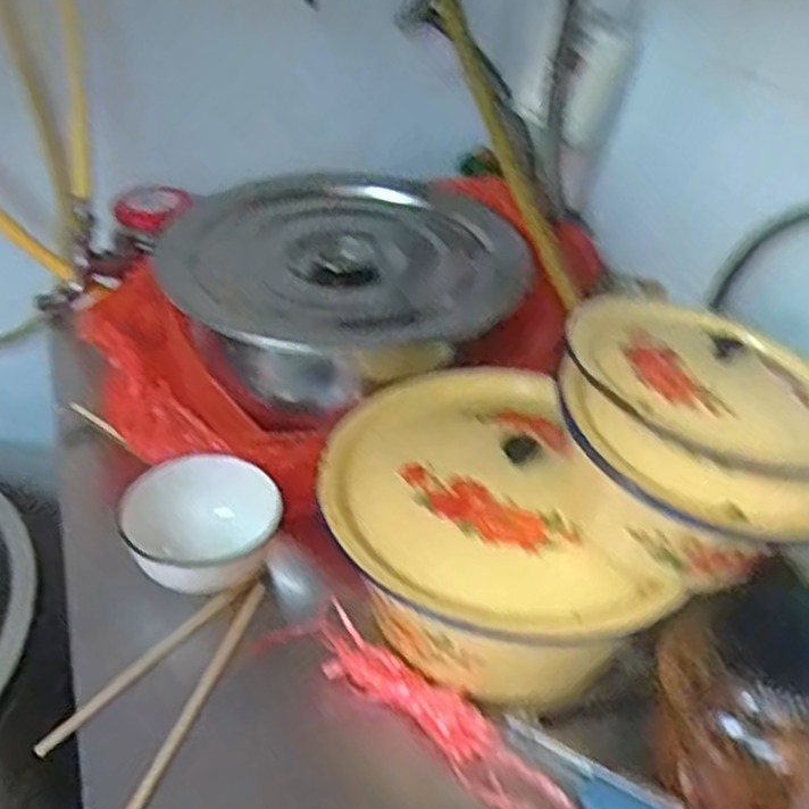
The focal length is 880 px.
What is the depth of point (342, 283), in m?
0.719
